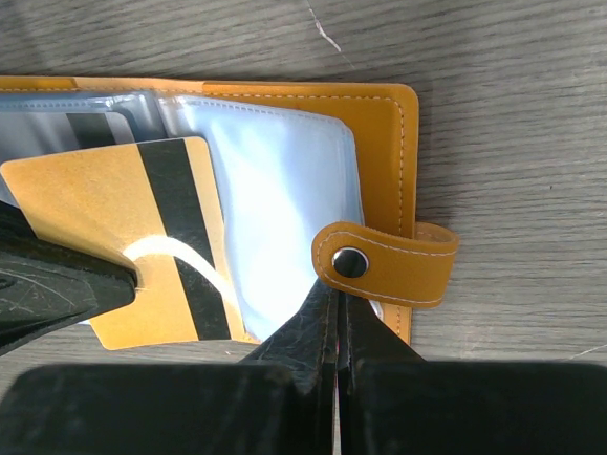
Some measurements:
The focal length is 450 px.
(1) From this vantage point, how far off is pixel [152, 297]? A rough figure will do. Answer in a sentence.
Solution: Pixel [152, 297] lies at roughly 17 cm from the camera.
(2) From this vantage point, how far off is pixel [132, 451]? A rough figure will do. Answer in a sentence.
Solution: Pixel [132, 451] lies at roughly 3 cm from the camera.
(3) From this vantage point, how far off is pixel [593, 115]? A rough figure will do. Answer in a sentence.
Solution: Pixel [593, 115] lies at roughly 10 cm from the camera.
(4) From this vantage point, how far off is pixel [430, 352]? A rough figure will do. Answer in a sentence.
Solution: Pixel [430, 352] lies at roughly 16 cm from the camera.
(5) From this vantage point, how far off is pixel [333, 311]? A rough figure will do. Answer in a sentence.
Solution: Pixel [333, 311] lies at roughly 11 cm from the camera.
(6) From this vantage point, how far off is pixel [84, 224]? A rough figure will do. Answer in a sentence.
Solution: Pixel [84, 224] lies at roughly 15 cm from the camera.
